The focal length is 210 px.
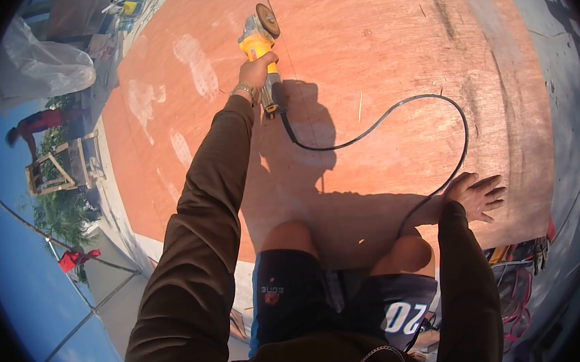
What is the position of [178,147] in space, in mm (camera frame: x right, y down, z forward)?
(-466, -136, 773)

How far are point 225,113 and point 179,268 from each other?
26.8 centimetres

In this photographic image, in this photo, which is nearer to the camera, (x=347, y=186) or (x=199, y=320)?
(x=199, y=320)

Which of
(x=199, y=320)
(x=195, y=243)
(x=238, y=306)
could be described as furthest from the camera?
(x=238, y=306)

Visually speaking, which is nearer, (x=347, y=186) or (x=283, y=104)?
(x=283, y=104)

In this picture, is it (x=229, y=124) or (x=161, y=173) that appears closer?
(x=229, y=124)

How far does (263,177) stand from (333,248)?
0.936ft

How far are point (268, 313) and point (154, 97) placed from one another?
947 mm

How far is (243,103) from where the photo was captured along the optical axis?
0.363m

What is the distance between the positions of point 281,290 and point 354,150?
14.37 inches

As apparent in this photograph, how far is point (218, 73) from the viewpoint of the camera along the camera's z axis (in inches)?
21.33

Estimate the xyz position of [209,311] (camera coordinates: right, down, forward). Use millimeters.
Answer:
(-76, 125, 159)

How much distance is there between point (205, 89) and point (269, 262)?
0.552m

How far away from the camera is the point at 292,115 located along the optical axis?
1.599ft

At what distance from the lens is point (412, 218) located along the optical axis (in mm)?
460

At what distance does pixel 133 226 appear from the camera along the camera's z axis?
150.0cm

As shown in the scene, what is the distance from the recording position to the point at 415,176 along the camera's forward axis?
0.423 metres

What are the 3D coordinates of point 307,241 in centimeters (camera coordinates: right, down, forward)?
(4.5, 15.6, 51.7)

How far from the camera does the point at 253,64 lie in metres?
0.389

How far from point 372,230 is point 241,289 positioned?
2.544 ft

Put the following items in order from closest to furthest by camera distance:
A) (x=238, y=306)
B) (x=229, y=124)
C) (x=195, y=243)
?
(x=195, y=243) → (x=229, y=124) → (x=238, y=306)

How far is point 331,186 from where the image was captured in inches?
20.10

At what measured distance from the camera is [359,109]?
0.420m
